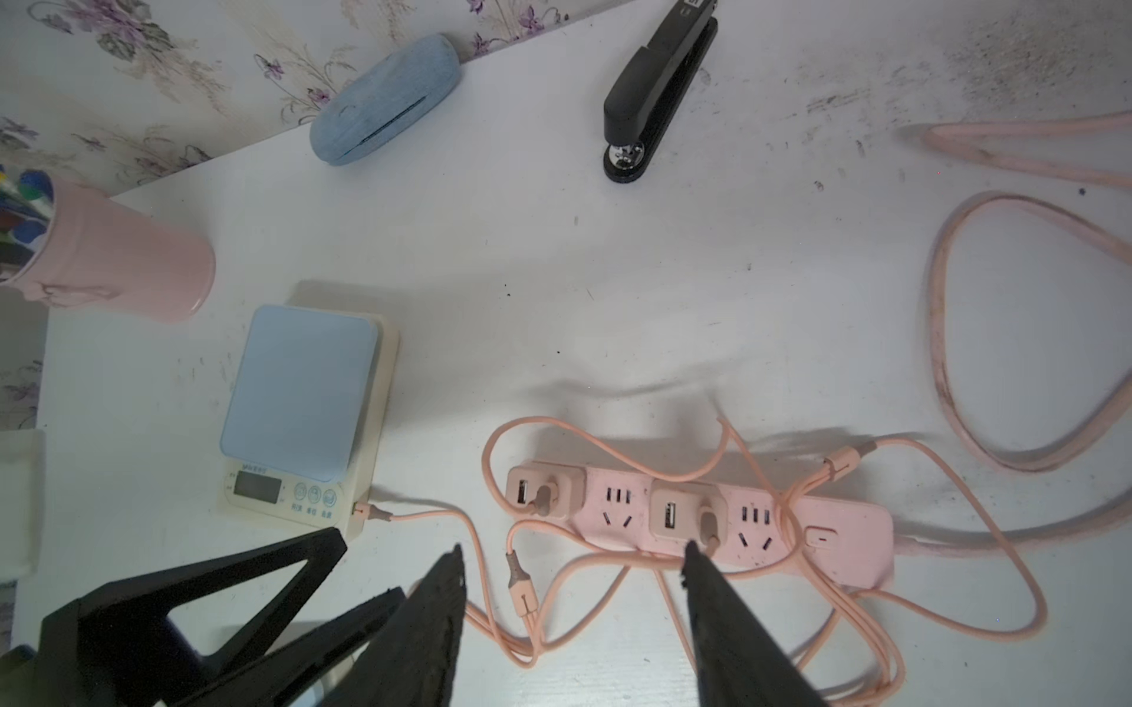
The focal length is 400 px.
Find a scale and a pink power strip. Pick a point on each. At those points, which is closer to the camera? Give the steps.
Scale: pixel (300, 435), depth ≈ 31.9 cm
Pink power strip: pixel (846, 528), depth ≈ 23.5 cm
Compare the depths: 23.5 < 31.9
Answer: pink power strip
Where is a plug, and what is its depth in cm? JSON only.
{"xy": [548, 487], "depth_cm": 22.6}
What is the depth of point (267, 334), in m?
0.34
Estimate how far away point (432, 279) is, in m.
0.36
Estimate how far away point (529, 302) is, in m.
0.33
